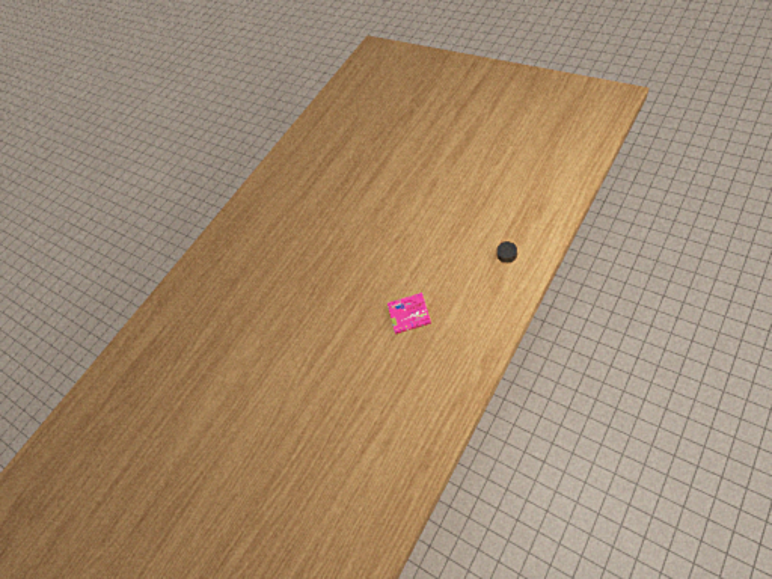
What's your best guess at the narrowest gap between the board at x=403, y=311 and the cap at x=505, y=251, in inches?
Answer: 6.0 inches
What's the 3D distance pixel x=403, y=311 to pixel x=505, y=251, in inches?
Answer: 8.4 inches
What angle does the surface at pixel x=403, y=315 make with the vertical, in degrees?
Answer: 84°
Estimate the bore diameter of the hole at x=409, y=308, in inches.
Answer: 1.2 inches
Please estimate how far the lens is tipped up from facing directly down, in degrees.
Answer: 34°
